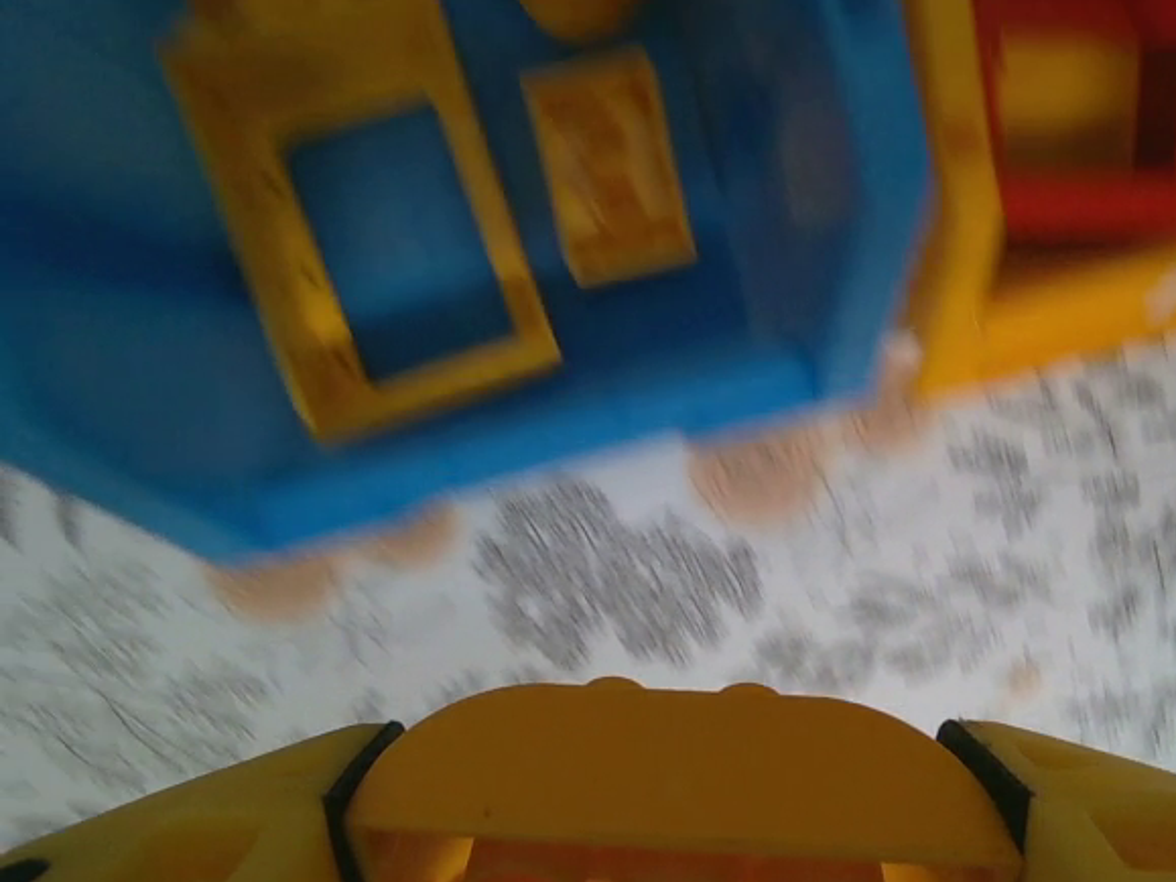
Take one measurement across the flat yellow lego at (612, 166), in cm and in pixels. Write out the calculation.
Real size ≈ 3.2 cm
Opposite edges: (550, 182), (672, 152)
Apparent size = √((672 − 550)² + (182 − 152)²) = 126 px
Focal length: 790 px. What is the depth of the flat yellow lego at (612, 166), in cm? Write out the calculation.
Distance = focal length × real size ÷ apparent size = 790 × 3.2 ÷ 126 = 20.1 cm
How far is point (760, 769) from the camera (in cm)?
8.0
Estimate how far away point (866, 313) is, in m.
0.147
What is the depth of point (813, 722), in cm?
8.6
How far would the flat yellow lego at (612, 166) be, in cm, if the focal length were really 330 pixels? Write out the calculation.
Distance = focal length × real size ÷ apparent size = 330 × 3.2 ÷ 126 = 8.4 cm
